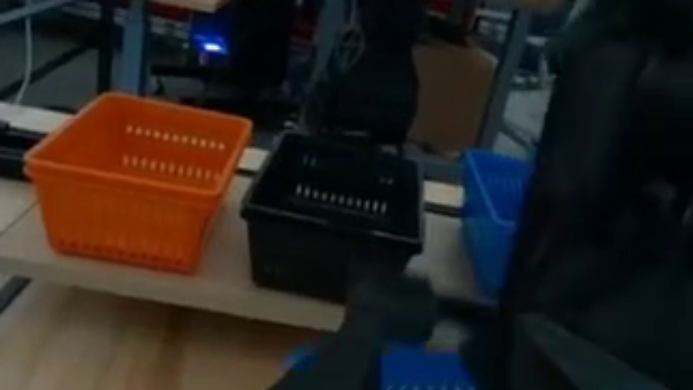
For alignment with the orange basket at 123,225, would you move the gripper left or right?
Confirmed: left.
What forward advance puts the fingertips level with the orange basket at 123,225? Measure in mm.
Still 296 millimeters.
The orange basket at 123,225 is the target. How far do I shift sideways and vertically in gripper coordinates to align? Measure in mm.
Shift 174 millimeters to the left and 84 millimeters down.
